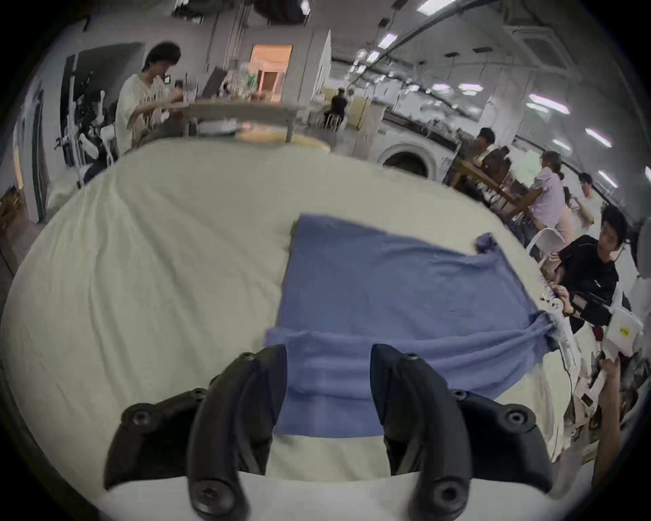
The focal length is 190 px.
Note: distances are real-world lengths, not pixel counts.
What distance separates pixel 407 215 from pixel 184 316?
49.8 cm

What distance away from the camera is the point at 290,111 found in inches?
25.72

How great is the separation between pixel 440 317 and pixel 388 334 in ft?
0.33

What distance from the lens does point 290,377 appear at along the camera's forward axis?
16.0 centimetres

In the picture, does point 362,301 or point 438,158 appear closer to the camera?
point 362,301

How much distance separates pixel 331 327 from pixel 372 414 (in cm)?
10.5

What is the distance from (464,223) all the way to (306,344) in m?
0.67

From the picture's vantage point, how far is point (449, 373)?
0.616 feet

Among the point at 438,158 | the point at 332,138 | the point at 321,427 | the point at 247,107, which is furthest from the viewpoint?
the point at 332,138

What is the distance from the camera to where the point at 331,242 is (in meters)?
0.30

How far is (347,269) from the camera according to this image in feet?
0.89

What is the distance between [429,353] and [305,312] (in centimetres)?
16.5

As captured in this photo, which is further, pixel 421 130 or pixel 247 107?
pixel 421 130

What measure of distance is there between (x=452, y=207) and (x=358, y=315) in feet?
2.32

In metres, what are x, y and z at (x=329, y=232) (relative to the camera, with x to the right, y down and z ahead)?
(0.006, -0.046, 0.308)

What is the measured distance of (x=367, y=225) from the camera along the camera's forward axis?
0.38 meters

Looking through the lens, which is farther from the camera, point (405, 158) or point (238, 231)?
point (405, 158)

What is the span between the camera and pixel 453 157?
101.2 centimetres

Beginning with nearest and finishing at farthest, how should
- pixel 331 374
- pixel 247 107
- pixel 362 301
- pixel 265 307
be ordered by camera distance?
pixel 331 374
pixel 265 307
pixel 362 301
pixel 247 107

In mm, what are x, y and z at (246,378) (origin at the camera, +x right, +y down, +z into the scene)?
(-31, 47, 63)

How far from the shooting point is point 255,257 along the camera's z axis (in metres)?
0.25

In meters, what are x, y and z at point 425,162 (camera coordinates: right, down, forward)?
(0.661, -0.655, 1.073)

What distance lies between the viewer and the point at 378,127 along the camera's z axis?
0.93 meters
